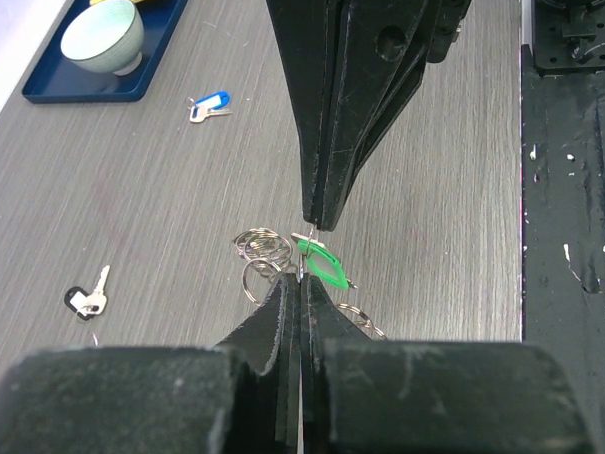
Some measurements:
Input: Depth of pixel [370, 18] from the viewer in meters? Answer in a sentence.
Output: The estimated depth of pixel [370, 18] from the camera is 0.105 m.
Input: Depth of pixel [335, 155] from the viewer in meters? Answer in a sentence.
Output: The estimated depth of pixel [335, 155] from the camera is 0.137 m.
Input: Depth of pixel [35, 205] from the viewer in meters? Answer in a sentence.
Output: The estimated depth of pixel [35, 205] from the camera is 0.482 m.
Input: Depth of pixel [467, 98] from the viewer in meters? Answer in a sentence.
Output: The estimated depth of pixel [467, 98] from the camera is 0.384 m.
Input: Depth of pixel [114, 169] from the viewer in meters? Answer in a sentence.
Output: The estimated depth of pixel [114, 169] from the camera is 0.472 m.
